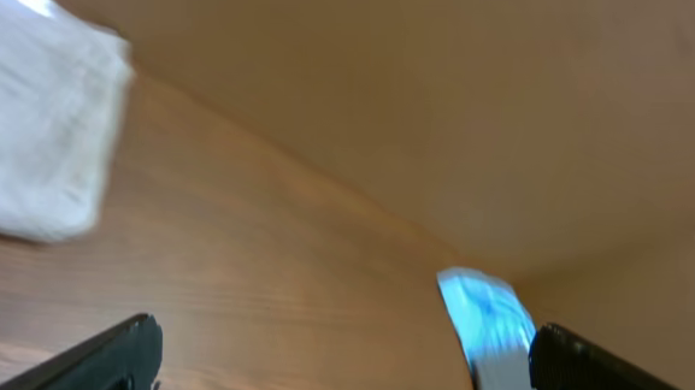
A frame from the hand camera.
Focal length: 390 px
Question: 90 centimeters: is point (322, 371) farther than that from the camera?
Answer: nope

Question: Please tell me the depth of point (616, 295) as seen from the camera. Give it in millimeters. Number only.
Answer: 929

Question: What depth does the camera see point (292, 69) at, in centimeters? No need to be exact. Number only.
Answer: 54

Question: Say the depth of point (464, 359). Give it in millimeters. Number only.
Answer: 802

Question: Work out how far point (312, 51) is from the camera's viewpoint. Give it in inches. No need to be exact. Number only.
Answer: 20

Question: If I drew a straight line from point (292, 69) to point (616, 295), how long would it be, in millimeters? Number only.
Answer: 920

